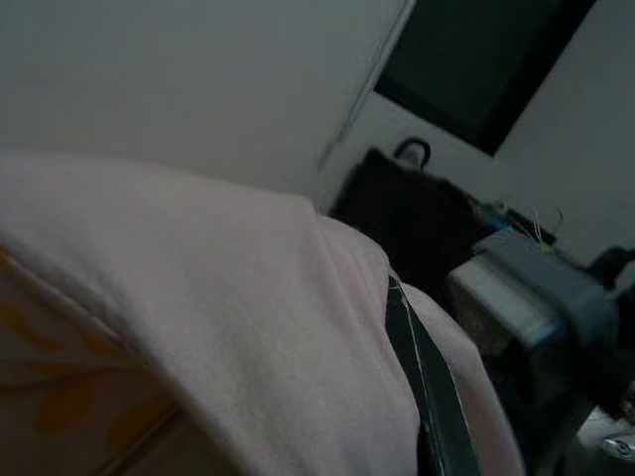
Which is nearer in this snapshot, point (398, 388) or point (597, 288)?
point (398, 388)

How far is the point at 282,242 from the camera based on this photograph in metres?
0.08

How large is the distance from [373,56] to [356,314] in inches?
43.92

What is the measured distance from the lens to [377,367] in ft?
0.21

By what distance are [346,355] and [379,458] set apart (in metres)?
0.01

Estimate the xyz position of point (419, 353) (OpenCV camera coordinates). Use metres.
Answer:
(0.017, 0.021, 0.072)

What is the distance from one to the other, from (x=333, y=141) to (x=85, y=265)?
1111 mm

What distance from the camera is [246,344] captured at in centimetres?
6.2

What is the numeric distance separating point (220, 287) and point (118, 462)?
0.164 ft

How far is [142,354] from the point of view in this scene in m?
0.06

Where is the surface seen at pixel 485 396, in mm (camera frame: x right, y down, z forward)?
(40, 39, 99)

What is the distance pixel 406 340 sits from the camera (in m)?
0.07

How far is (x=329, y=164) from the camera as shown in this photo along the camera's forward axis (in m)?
1.18

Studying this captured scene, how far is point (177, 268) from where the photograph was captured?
6.7 centimetres

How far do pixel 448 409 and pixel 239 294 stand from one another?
0.04m

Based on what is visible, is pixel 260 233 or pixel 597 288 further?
pixel 597 288

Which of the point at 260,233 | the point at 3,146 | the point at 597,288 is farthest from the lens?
the point at 3,146

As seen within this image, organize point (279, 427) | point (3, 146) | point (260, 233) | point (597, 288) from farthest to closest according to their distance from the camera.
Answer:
1. point (3, 146)
2. point (597, 288)
3. point (260, 233)
4. point (279, 427)

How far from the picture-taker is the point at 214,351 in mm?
61

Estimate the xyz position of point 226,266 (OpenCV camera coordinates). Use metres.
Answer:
(-0.016, 0.005, 0.069)

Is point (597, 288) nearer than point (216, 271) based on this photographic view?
No

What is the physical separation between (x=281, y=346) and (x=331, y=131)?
1.10 m

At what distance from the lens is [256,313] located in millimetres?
64
